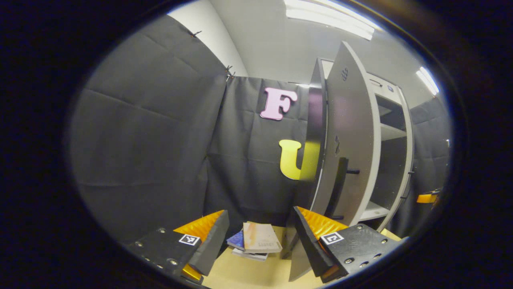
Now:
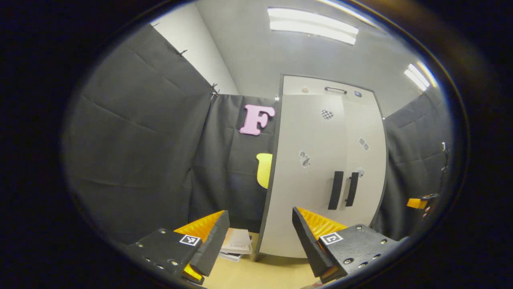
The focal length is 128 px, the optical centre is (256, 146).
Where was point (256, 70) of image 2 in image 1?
[269, 55]
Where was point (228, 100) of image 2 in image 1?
[246, 82]
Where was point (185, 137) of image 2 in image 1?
[200, 122]
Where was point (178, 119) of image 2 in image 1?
[192, 100]
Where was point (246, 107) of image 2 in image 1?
[266, 90]
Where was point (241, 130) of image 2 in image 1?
[262, 114]
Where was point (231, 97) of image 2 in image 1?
[249, 79]
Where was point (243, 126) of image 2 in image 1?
[264, 110]
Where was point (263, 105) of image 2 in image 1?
[284, 89]
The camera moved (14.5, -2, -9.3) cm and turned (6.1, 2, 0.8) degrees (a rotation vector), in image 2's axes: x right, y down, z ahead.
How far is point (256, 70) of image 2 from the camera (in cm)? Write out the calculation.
In image 1: (269, 55)
Lens distortion: too large to triangulate
Depth ≈ 204.0 cm
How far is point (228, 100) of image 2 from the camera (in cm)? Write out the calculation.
In image 1: (246, 82)
Lens distortion: too large to triangulate
Depth ≈ 123.1 cm
